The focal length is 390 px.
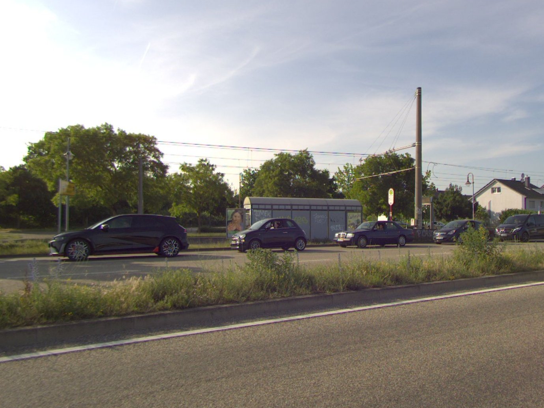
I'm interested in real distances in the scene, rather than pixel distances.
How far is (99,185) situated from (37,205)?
91.7ft

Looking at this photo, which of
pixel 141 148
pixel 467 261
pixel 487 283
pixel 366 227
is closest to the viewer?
pixel 487 283

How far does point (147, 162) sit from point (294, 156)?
14269mm

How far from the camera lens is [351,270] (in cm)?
728

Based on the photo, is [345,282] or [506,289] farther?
[506,289]

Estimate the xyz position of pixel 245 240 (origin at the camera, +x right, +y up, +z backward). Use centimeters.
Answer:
(-111, -150, -1677)

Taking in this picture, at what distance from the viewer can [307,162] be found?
4163 cm

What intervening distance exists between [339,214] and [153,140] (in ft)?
67.4

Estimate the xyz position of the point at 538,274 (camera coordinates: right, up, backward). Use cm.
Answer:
(634, -162, -886)

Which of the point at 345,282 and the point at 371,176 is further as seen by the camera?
the point at 371,176

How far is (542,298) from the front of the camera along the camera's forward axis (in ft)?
21.2

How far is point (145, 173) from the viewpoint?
133ft

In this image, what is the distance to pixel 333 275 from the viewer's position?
6835 millimetres

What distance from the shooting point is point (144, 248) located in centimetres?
1431

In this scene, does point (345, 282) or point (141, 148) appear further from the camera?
point (141, 148)

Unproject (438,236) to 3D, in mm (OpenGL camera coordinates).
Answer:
(10055, -1849, -22881)

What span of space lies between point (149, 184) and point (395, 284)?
1368 inches

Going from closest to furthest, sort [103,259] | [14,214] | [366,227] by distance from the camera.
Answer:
[103,259] < [366,227] < [14,214]

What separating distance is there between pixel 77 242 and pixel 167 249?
9.53 feet

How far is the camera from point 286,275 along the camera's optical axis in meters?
6.78

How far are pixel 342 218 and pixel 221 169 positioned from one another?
20.3m

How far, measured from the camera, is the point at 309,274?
7017 millimetres

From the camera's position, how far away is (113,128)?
36106 mm
